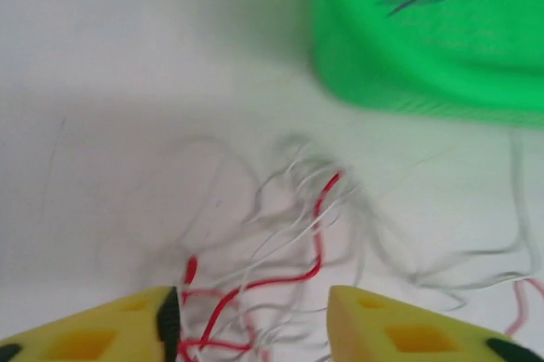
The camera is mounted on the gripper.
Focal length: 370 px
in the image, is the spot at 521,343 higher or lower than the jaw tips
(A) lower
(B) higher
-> A
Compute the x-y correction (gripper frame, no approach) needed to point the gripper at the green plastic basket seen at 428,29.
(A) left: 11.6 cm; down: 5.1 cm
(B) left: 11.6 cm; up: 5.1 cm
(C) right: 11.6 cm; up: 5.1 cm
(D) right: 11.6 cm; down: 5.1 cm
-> C
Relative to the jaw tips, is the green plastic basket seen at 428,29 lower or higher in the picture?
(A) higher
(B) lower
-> A
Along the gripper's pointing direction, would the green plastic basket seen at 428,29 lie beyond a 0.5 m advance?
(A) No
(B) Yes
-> A
